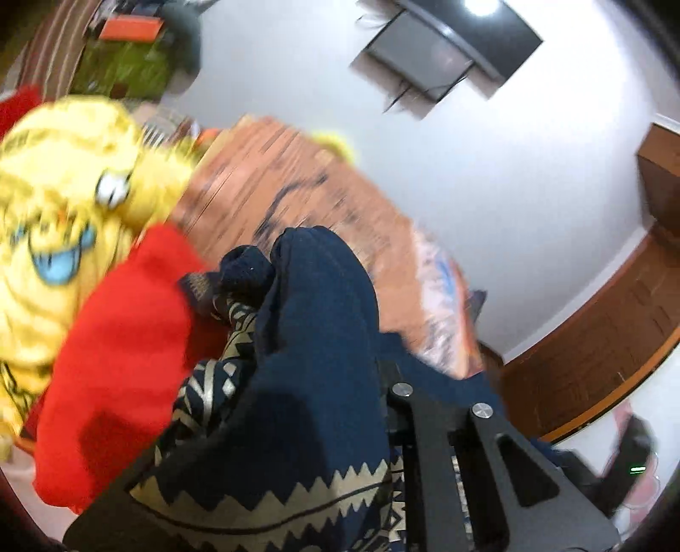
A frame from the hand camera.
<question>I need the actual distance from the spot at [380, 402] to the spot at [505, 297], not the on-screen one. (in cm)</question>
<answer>It comes to 178.8 cm.</answer>
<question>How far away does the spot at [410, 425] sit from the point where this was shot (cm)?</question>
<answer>Its depth is about 6.6 cm.</answer>
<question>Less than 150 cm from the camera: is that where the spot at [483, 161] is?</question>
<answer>Yes.</answer>
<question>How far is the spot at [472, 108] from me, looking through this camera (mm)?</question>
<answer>The depth is 893 mm.</answer>
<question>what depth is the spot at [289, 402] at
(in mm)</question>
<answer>The spot at [289, 402] sits about 64 mm away.</answer>
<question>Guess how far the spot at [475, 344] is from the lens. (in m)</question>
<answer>Close to 0.569 m.</answer>
